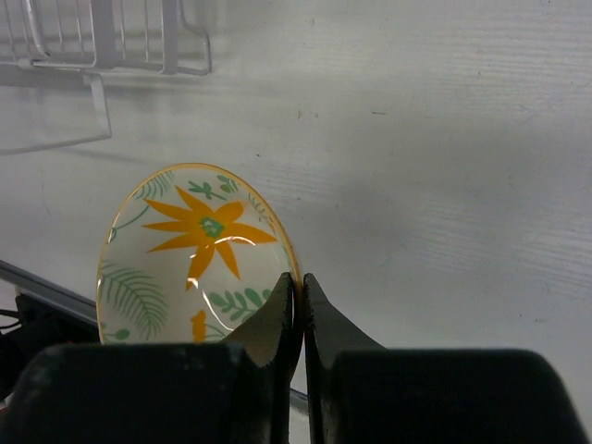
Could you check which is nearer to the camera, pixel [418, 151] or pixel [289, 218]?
Pixel [418, 151].

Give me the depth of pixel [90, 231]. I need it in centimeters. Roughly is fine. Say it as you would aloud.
Forty-six centimetres.

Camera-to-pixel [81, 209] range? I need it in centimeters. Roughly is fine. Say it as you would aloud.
Forty-five centimetres.

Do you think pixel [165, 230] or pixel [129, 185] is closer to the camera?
Pixel [165, 230].

